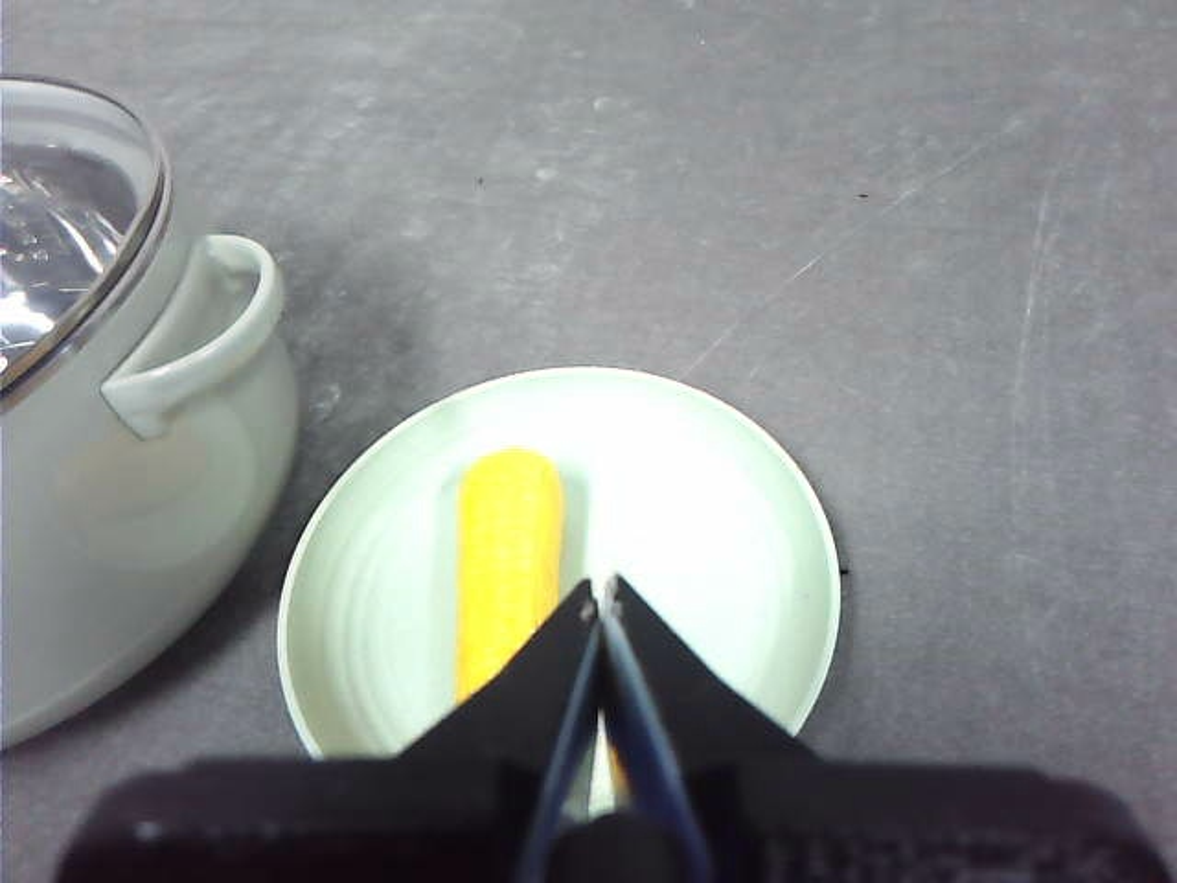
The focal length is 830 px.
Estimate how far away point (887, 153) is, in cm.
49.5
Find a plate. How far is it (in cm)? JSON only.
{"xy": [718, 514], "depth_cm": 33.5}
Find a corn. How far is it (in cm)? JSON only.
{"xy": [506, 552], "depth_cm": 29.1}
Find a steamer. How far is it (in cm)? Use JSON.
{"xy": [111, 462], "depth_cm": 25.1}
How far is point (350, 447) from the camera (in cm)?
38.4
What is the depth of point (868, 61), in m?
0.567
